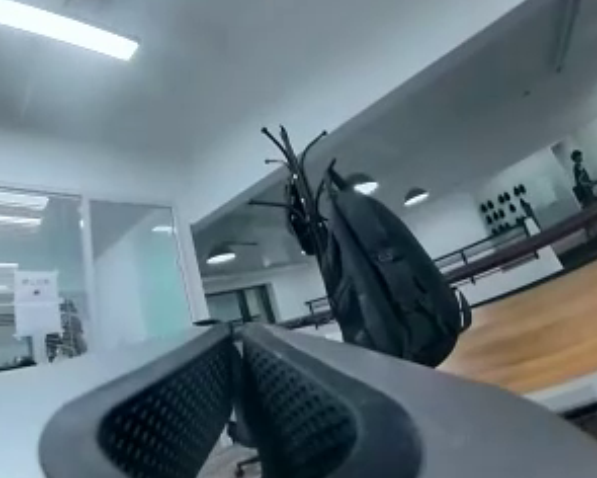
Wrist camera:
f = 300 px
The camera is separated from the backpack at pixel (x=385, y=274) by 739 mm.
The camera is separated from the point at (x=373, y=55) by 1849 mm.
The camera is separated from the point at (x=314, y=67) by 2133 mm.
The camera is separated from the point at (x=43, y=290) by 1746 mm.
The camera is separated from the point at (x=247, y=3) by 2234 mm.
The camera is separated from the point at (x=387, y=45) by 1783 mm.
